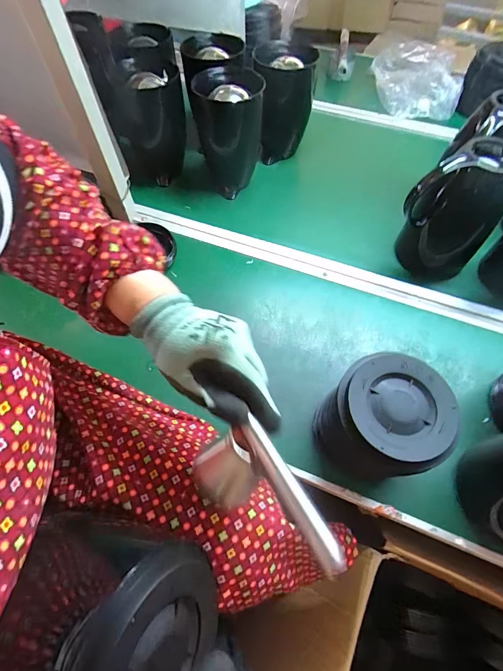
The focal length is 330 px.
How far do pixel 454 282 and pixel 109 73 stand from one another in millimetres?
744

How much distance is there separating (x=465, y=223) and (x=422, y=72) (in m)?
0.660

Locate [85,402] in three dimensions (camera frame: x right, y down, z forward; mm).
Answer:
(-179, 72, 356)

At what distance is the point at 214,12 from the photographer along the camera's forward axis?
0.796 meters

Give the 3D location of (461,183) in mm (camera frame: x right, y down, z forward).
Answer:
(330, -238, 518)

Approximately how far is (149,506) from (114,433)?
83 millimetres

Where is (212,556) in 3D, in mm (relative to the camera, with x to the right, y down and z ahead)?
(-34, 191, 285)

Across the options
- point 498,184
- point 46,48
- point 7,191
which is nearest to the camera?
point 7,191

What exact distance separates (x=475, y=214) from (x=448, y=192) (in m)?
0.061

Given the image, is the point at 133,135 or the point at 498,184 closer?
the point at 498,184

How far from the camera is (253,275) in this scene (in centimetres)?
60.8

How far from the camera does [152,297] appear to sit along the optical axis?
296mm

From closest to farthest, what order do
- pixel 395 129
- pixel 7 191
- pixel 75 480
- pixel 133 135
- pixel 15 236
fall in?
1. pixel 7 191
2. pixel 15 236
3. pixel 75 480
4. pixel 133 135
5. pixel 395 129

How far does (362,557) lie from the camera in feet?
1.405

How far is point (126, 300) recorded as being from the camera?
29.4 cm

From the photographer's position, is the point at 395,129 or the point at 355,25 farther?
the point at 355,25

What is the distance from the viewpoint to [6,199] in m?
0.261

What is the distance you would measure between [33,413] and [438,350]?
0.542 meters

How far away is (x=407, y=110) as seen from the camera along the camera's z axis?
852 millimetres

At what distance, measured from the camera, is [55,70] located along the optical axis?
1.502ft

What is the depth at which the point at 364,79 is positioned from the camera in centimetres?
95.5

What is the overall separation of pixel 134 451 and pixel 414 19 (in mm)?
2028

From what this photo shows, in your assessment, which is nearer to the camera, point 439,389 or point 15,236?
point 15,236
